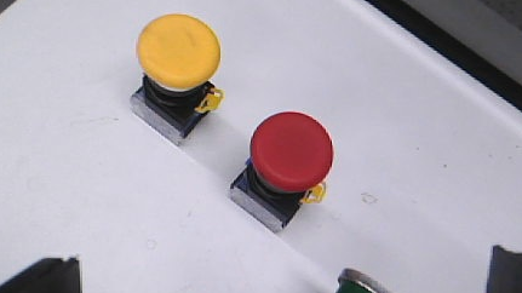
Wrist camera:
<question>Across, is the red button bigger than 0.7 inches? Yes or no?</question>
<answer>Yes.</answer>
